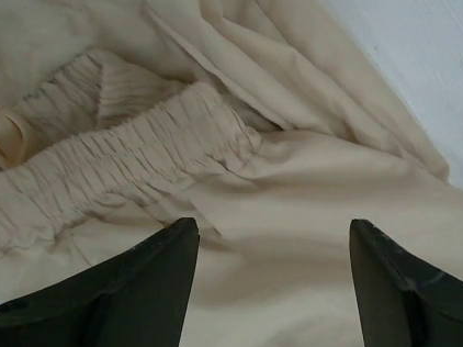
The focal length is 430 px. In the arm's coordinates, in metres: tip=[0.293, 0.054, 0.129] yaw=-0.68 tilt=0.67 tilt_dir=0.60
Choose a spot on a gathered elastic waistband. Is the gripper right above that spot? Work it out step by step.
Gathered elastic waistband: pixel (128, 148)
Where the gripper would land: (245, 165)
Offset right in the image ≈ -0.063 m
Offset up in the image ≈ 0.014 m
Image right, in the arm's axes = (cos(yaw), sin(yaw)) = (cos(-0.68), sin(-0.68)) = (0.778, -0.629)
Image up, in the arm's axes = (-sin(yaw), cos(yaw)) = (0.629, 0.778)
Move = offset right · image right + offset up · image up = -0.063 · (0.778, -0.629) + 0.014 · (0.629, 0.778) = (-0.040, 0.051) m
New position = tip + move = (0.293, 0.054) + (-0.040, 0.051) = (0.253, 0.105) m
Length of the move = √((-0.040)² + 0.051²) = 0.065 m
Lined up (within 0.02 m)? 0.065 ≥ 0.02, so no
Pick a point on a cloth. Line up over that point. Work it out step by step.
Cloth: pixel (304, 187)
Where the gripper would land: (245, 165)
Offset right in the image ≈ 0.037 m
Offset up in the image ≈ -0.017 m
Image right, in the arm's axes = (cos(yaw), sin(yaw)) = (cos(-0.68), sin(-0.68)) = (0.778, -0.629)
Image up, in the arm's axes = (-sin(yaw), cos(yaw)) = (0.629, 0.778)
Move = offset right · image right + offset up · image up = 0.037 · (0.778, -0.629) + (-0.017) · (0.629, 0.778) = (0.018, -0.036) m
New position = tip + move = (0.293, 0.054) + (0.018, -0.036) = (0.311, 0.018) m
Length of the move = √(0.018² + (-0.036)²) = 0.040 m
Lined up already (within 0.02 m)? 0.040 ≥ 0.02, so no
